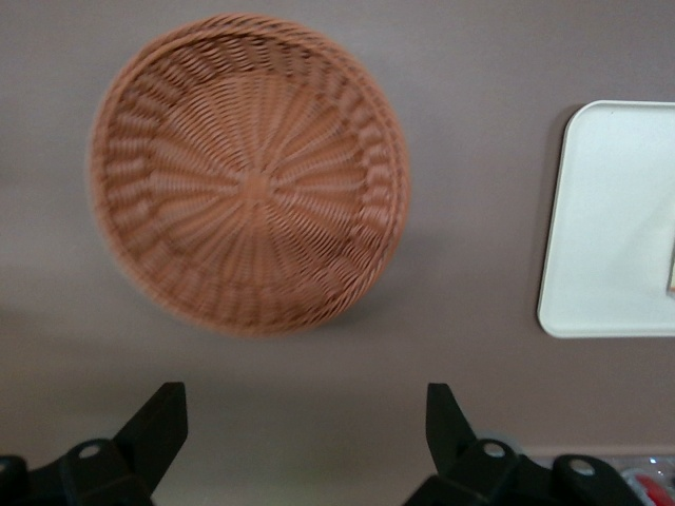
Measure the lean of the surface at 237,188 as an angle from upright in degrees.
86°.
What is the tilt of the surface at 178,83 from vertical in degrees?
34°.
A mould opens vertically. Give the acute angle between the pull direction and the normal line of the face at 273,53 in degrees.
63°.
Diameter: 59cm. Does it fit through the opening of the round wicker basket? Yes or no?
No.
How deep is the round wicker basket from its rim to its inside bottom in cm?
4cm.
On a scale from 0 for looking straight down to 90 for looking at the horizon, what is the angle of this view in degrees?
14°.
